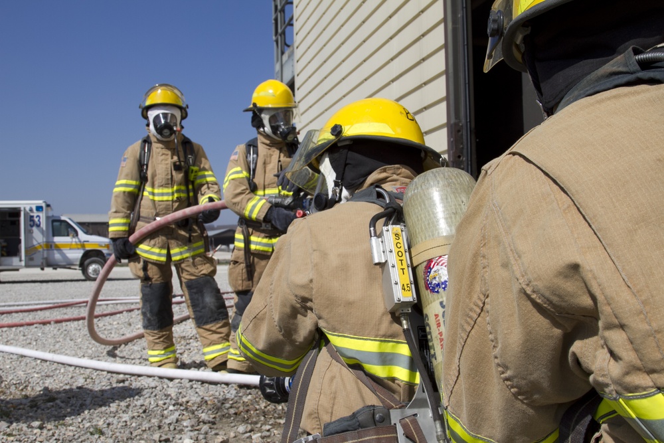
Which is further into the scene, the yellow fire helmet at pixel x=360, y=127 or the firefighter wearing yellow helmet at pixel x=340, y=271? -> The yellow fire helmet
Give the depth of the compressed air cylinder at pixel x=433, y=243 relative to the camera. -> 6.3 feet
Point x=402, y=267: more than 10 feet from the lens or not? -> No
